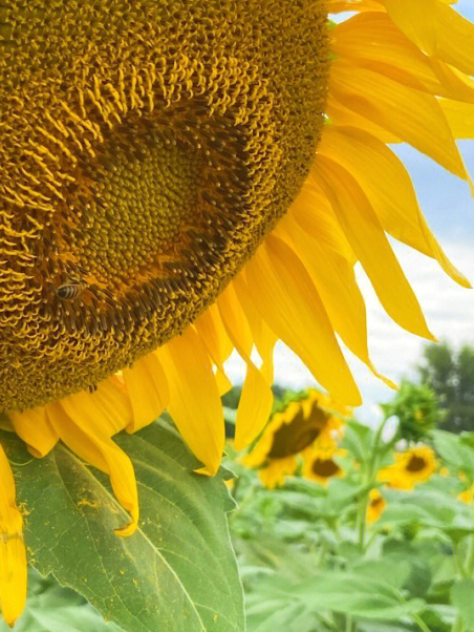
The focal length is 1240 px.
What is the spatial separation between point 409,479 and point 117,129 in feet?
15.6

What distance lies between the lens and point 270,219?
1.00 metres

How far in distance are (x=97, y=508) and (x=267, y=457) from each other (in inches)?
127

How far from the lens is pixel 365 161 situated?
102cm

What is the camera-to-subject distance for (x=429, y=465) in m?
5.63

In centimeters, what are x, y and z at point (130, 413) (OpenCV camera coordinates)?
(-9, 8, 101)

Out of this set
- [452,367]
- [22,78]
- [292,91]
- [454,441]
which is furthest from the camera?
[452,367]

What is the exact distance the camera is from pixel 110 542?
0.88 meters

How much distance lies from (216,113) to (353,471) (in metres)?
3.87

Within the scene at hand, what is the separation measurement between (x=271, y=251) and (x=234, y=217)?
0.11 meters

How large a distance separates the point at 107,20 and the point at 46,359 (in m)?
0.25

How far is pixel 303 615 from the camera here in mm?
3477

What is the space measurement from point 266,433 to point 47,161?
3252 millimetres

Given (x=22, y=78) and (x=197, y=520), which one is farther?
(x=197, y=520)

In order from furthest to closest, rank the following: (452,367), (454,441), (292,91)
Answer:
(452,367), (454,441), (292,91)

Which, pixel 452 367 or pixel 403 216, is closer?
pixel 403 216

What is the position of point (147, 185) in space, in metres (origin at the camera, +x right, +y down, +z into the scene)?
(-0.07, -0.10, 0.92)

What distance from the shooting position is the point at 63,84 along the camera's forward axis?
80cm

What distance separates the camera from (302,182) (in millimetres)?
1007

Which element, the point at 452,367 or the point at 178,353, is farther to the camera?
the point at 452,367

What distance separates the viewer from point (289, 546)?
412 cm

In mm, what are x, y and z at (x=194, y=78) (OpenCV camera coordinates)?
(-29, -161, 850)

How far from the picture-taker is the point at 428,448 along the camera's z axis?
5.74 m
